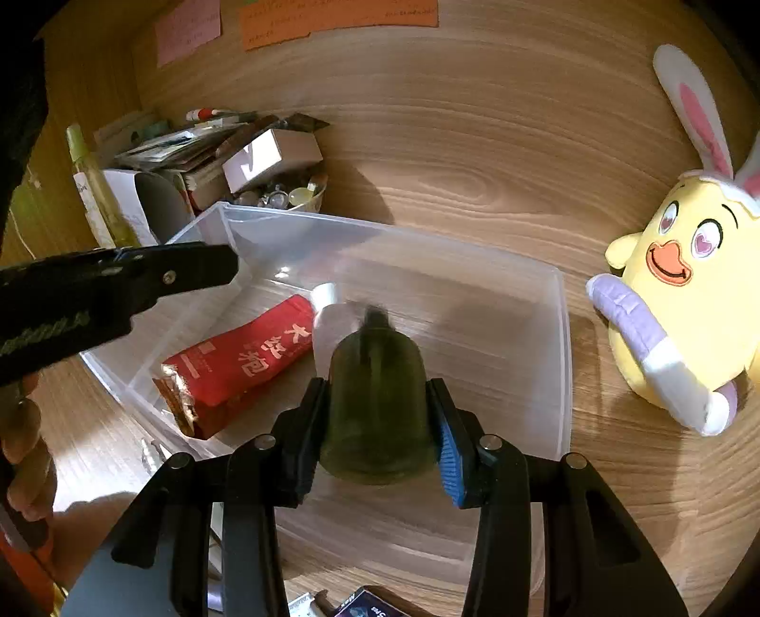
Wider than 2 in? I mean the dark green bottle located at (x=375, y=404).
no
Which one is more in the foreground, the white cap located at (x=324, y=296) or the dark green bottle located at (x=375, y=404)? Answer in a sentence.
Of the white cap located at (x=324, y=296) and the dark green bottle located at (x=375, y=404), the lower depth value goes to the dark green bottle.
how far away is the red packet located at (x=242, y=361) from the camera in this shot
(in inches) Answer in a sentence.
The depth of the red packet located at (x=242, y=361) is 7.0 in.
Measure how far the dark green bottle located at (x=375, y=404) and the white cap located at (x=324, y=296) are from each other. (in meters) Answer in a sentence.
A straight line from the dark green bottle located at (x=375, y=404) to the white cap located at (x=324, y=296) would be 0.120 m long.
